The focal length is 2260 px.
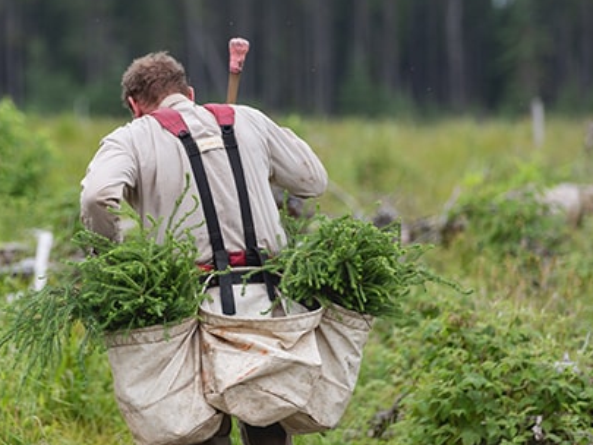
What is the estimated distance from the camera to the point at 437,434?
10.6 m

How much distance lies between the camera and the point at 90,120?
4149cm

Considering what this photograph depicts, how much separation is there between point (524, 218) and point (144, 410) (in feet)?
32.4

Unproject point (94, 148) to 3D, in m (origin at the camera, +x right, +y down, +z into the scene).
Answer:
(-2.57, -0.94, 28.70)

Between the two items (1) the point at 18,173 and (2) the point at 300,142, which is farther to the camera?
(1) the point at 18,173

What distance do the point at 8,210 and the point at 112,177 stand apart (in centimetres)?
1250

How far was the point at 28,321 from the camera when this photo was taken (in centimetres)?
860

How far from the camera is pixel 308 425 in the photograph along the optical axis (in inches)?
334

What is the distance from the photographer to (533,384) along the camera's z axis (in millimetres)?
10435

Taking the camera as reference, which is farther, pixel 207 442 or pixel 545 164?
pixel 545 164

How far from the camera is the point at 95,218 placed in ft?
27.0

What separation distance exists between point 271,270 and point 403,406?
385 centimetres

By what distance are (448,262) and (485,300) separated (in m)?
4.69

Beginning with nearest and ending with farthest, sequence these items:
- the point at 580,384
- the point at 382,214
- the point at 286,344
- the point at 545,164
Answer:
the point at 286,344
the point at 580,384
the point at 382,214
the point at 545,164

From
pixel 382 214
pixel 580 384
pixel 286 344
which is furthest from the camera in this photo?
pixel 382 214

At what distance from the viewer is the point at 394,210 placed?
72.3 feet

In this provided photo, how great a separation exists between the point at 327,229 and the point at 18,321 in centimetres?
126

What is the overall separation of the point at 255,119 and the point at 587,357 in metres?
2.97

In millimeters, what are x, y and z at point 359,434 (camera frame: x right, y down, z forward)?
(346, 1166, 12486)

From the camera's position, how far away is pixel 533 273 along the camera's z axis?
16.3 metres

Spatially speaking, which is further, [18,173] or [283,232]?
[18,173]

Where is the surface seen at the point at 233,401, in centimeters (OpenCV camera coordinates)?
(-23, 64, 810)

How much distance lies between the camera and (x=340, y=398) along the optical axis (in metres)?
8.57
